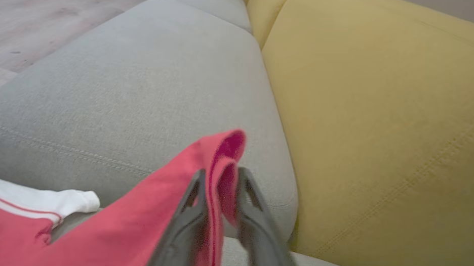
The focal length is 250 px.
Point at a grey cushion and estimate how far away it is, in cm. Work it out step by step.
Location: (156, 83)
Edges: (10, 81), (281, 126)
Apparent size = √((281 − 10)² + (126 − 81)²) = 275 px
Actual size ≈ 52.7 cm
Depth = focal length × actual size ÷ apparent size = 250 × 52.7 ÷ 275 = 47.9 cm
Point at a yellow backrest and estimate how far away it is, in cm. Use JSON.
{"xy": [408, 88], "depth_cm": 35.2}
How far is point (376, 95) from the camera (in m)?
0.41
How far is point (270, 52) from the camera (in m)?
1.09
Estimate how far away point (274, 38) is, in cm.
110.0
